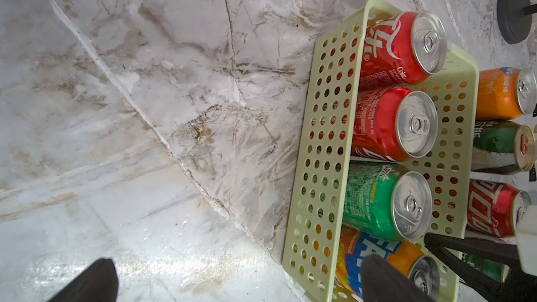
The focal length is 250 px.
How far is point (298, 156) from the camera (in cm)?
30.9
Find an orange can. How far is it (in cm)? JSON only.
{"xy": [506, 85], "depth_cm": 30.8}
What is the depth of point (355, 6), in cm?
35.2
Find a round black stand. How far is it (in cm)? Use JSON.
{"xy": [516, 10], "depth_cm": 51.8}
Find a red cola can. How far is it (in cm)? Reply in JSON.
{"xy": [406, 42], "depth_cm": 22.4}
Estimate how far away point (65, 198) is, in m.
0.212
